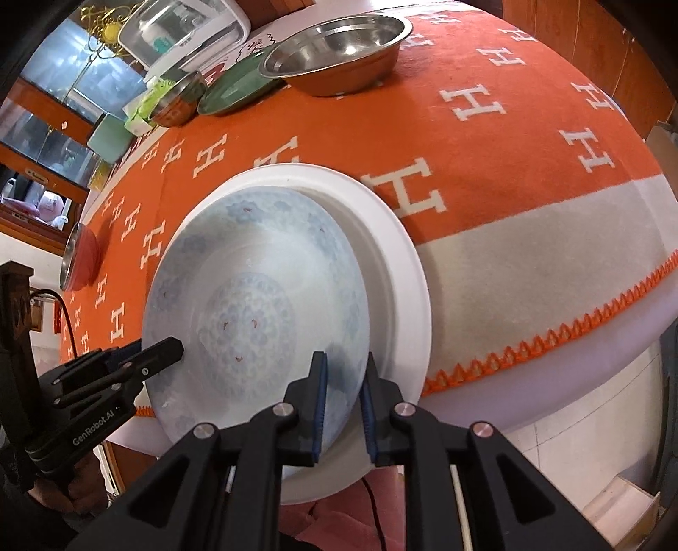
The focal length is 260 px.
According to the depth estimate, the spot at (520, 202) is 12.3 cm from the camera.
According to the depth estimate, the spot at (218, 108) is 25.1 cm from the camera.
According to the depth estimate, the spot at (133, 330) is 21.6 cm from the camera.
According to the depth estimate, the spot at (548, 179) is 11.8 cm from the camera.
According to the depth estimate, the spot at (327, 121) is 18.5 cm from the camera.
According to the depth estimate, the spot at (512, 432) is 10.6 cm from the camera.
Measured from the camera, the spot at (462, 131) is 14.5 cm away.
